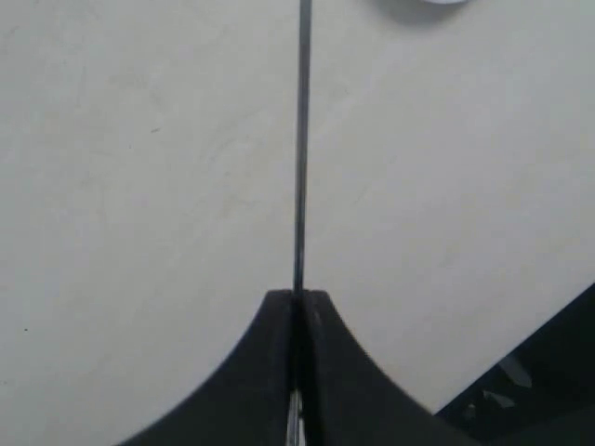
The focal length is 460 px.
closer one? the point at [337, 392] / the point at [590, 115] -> the point at [337, 392]
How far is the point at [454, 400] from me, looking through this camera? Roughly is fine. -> 301mm
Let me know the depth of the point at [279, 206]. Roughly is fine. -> 259mm
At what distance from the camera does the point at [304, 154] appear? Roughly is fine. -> 251mm
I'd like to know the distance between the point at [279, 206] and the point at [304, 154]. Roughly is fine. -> 33mm
